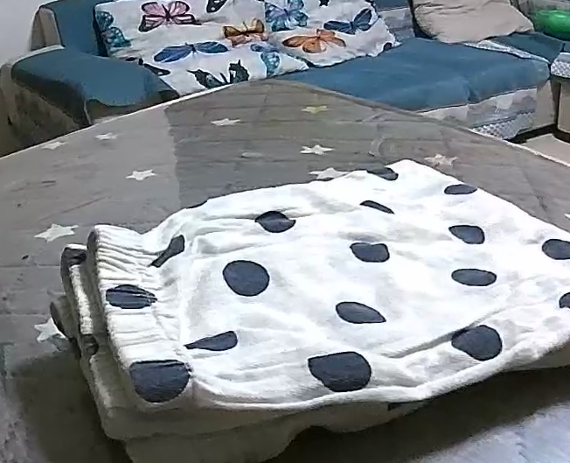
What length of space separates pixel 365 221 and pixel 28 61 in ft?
5.86

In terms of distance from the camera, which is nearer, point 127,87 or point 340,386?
point 340,386

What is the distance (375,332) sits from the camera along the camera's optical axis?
0.25 meters

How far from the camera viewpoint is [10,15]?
2043 millimetres

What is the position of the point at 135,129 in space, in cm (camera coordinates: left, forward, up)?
(14.5, 63.1, 10.4)

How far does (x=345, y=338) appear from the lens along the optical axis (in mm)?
244

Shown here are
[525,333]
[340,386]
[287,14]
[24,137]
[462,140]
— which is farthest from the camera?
[287,14]

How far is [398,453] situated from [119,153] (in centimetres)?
41.9

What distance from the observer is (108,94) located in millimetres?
1462

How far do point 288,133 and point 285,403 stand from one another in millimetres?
391

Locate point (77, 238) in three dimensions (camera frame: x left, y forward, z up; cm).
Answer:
(13.8, 42.0, -0.2)

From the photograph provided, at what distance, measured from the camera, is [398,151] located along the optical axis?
1.706 ft

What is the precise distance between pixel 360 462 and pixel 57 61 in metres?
1.77

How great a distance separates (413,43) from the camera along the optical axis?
2.59 metres

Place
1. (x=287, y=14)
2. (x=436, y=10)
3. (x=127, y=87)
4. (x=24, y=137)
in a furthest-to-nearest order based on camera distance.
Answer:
(x=436, y=10), (x=287, y=14), (x=24, y=137), (x=127, y=87)

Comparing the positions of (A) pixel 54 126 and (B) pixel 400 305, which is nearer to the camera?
(B) pixel 400 305

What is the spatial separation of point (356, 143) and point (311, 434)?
33.5 centimetres

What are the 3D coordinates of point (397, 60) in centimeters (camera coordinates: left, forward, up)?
(-41.8, 230.7, 63.1)

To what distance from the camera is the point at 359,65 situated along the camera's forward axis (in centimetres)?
225.2

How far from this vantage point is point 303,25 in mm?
2397

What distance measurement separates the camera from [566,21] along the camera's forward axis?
2.61 meters

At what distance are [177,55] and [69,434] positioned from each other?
1.96 meters

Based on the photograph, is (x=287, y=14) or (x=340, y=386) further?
(x=287, y=14)
